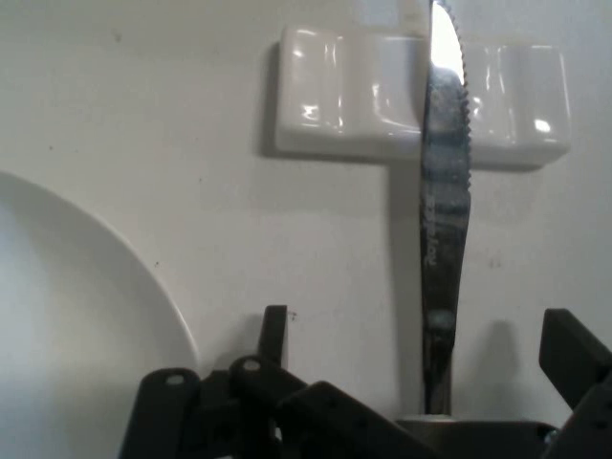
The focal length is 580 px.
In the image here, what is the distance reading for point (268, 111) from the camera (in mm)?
211

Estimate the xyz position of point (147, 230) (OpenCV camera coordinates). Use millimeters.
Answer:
(-55, 1, 200)

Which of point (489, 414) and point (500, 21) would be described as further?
point (500, 21)

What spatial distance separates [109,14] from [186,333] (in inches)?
4.70

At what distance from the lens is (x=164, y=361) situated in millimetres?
179

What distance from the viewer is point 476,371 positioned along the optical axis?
0.204m

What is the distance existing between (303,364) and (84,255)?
0.080 metres

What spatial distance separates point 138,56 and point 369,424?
16.1 centimetres

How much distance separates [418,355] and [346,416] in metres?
0.104

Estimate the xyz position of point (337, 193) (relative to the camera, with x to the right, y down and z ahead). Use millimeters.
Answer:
(11, -13, 209)

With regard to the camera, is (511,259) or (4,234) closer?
(4,234)

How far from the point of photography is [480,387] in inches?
8.00

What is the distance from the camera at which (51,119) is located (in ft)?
0.666

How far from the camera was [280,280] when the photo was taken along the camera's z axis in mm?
202

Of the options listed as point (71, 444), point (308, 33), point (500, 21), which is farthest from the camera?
point (500, 21)

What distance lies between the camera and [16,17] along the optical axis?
0.207 meters

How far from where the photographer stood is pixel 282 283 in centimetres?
20.2

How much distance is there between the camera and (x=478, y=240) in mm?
212

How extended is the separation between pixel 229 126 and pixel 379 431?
137mm

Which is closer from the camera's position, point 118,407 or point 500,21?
point 118,407

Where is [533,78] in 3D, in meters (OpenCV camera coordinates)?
(0.079, -0.053, 0.205)

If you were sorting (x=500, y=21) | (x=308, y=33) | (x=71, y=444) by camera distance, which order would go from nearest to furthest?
(x=71, y=444), (x=308, y=33), (x=500, y=21)

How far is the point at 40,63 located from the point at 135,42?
33 mm
